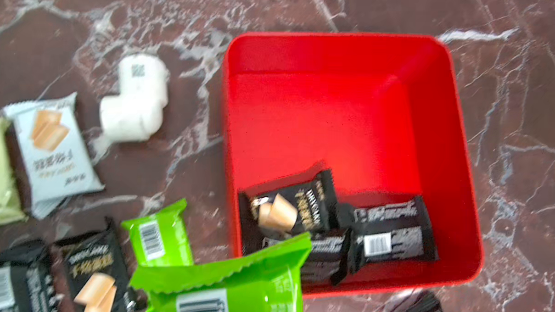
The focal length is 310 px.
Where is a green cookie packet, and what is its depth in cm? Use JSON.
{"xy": [158, 235], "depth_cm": 24.6}
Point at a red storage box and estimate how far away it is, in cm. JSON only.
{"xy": [348, 103], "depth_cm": 29.4}
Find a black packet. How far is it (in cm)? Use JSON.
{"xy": [23, 304], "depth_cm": 22.9}
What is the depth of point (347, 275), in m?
0.249
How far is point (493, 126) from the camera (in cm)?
31.3
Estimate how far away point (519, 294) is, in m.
0.291
